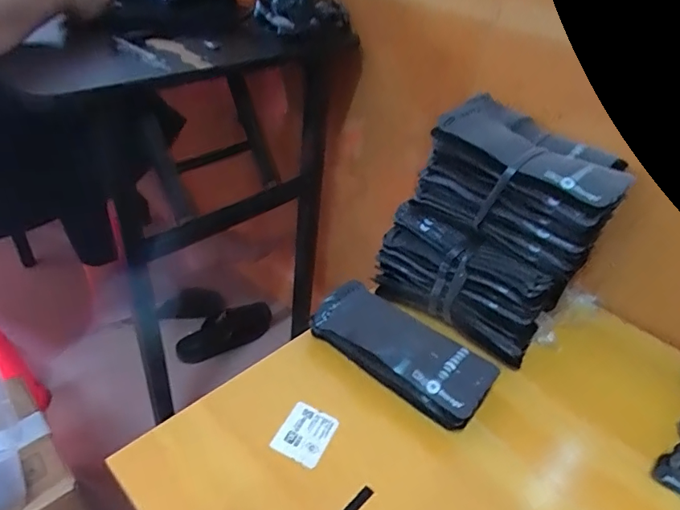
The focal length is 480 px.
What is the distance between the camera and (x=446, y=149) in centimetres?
58.7

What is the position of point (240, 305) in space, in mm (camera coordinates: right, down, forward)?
(-271, 137, 1319)

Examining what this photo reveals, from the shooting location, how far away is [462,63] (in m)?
1.018

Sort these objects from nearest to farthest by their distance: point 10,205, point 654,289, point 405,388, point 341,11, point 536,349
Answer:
point 405,388
point 536,349
point 654,289
point 341,11
point 10,205

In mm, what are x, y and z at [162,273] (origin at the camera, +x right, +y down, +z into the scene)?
(-459, 47, 1253)

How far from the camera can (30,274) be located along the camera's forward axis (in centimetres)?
132.9

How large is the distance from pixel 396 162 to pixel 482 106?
63.0 centimetres

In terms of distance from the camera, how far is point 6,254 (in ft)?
4.242

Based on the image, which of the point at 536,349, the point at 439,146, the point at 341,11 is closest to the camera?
the point at 439,146

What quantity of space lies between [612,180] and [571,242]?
0.074 meters

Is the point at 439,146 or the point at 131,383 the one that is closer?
the point at 439,146

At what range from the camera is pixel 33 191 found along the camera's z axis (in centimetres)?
83.0

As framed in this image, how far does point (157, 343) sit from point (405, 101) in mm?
899

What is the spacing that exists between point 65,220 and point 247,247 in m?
0.414

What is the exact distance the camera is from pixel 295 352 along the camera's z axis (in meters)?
0.558

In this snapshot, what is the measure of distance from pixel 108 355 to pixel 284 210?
64.4 cm

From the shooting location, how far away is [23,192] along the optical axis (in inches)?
32.95

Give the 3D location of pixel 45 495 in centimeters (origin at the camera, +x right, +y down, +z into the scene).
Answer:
(-37.8, 30.9, 62.0)

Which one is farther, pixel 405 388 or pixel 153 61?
pixel 153 61

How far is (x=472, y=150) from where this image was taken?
23.17 inches

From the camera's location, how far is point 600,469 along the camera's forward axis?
584 millimetres

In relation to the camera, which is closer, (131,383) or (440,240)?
(440,240)

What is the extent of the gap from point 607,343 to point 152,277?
1.044 meters
